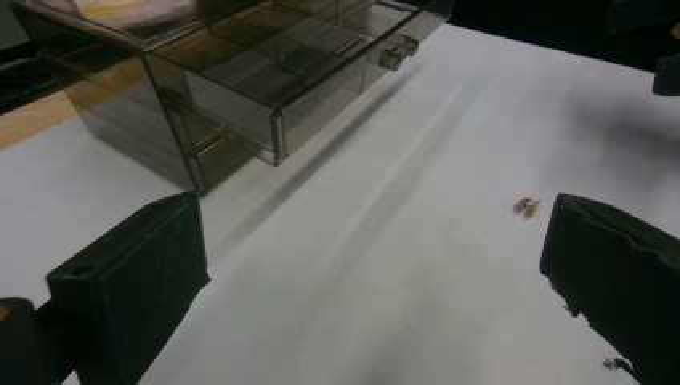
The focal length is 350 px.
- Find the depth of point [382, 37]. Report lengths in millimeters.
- 201 mm
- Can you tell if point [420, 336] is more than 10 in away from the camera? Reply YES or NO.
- NO
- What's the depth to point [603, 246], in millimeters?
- 70 mm
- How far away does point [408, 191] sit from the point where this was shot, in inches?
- 9.7 in
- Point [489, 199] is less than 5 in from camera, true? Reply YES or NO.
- NO
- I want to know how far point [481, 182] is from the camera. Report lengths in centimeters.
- 25.4 cm
